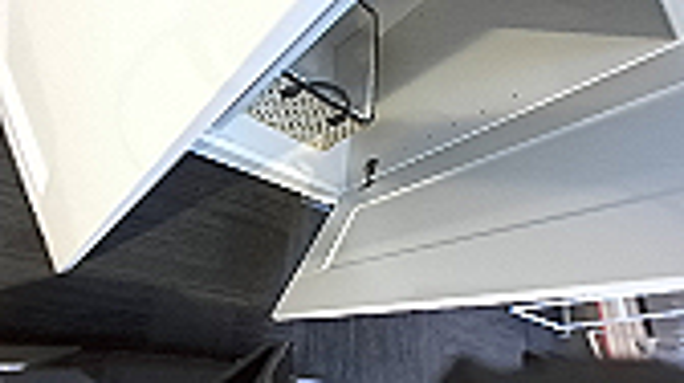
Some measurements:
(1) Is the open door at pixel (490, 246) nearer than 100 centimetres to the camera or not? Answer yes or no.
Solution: yes
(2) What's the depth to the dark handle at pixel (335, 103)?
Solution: about 83.6 centimetres
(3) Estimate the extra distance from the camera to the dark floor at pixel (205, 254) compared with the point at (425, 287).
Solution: about 27.0 centimetres
